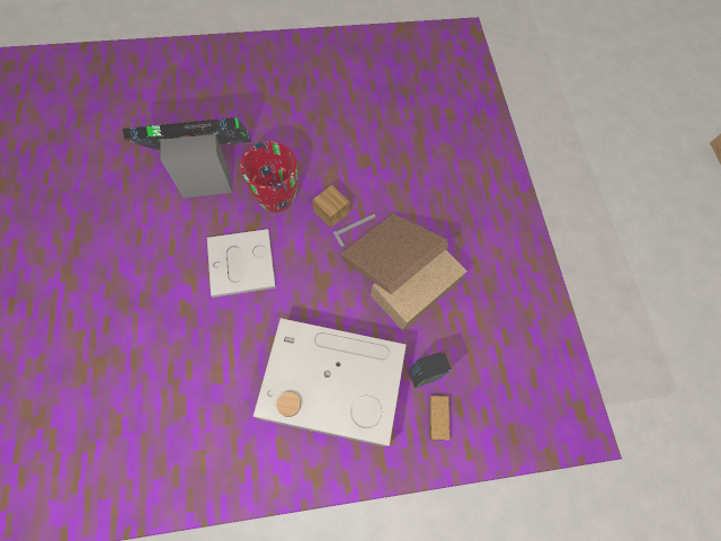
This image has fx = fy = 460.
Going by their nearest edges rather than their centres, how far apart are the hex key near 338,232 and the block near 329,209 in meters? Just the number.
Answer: 0.011
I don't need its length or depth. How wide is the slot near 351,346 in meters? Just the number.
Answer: 0.022
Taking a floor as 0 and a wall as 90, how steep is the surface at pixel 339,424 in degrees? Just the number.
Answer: 0
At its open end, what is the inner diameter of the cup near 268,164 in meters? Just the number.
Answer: 0.080
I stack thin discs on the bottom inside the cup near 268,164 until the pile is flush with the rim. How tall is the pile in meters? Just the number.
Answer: 0.095
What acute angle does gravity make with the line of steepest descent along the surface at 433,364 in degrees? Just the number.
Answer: 90
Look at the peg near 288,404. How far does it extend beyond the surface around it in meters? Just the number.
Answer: 0.009
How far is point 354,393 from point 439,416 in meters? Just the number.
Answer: 0.141
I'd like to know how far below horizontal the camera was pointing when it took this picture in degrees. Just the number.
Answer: 68
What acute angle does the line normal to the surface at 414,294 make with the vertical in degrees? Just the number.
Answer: 0
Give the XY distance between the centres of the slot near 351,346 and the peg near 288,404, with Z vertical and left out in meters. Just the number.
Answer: 0.118
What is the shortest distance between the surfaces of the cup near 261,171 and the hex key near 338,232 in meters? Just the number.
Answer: 0.090
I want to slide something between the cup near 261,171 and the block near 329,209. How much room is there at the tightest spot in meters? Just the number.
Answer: 0.032
